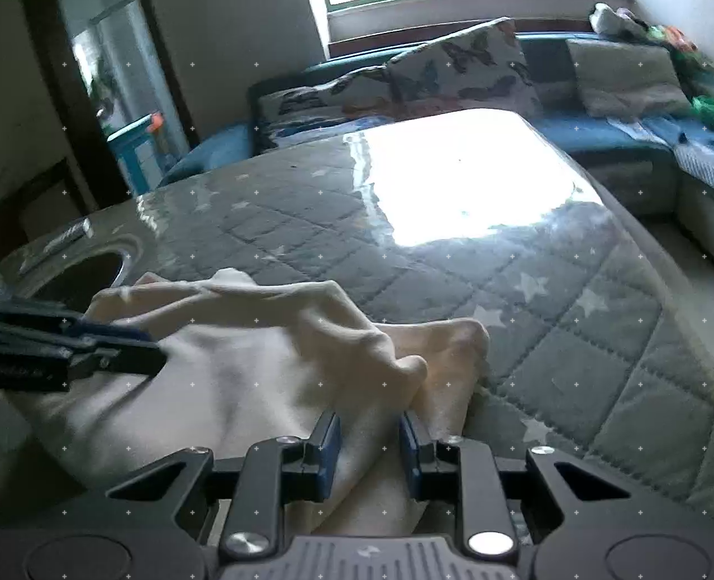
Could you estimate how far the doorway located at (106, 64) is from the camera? approximately 11.1 ft
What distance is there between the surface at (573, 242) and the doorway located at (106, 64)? approximately 15.9 ft
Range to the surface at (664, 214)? approximately 4.5 ft
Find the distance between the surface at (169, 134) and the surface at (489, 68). approximately 11.9 ft
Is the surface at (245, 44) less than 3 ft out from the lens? nope
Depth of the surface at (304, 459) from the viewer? approximately 0.3 ft
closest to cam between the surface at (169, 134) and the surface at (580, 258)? the surface at (580, 258)
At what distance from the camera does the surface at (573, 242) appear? approximately 0.9 ft
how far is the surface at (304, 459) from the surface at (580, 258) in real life approximately 0.8 ft
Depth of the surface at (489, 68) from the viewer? approximately 5.5 ft
